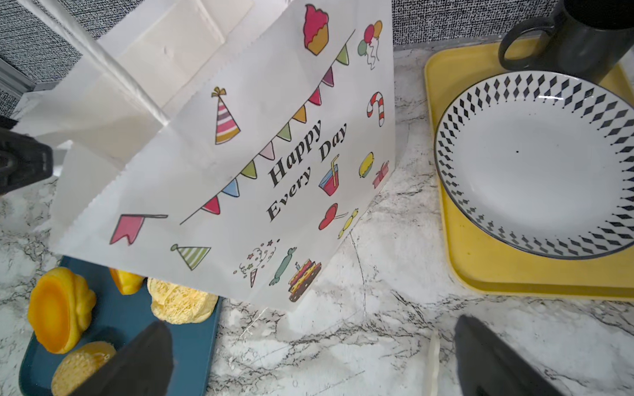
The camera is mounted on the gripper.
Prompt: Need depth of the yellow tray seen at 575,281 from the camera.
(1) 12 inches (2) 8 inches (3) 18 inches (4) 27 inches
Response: 1

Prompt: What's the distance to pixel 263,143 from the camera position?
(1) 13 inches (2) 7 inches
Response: 2

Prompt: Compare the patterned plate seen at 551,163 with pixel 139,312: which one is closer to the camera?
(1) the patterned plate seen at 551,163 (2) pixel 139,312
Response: 1

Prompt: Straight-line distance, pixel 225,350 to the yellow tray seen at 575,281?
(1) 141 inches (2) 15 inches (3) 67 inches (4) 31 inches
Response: 2

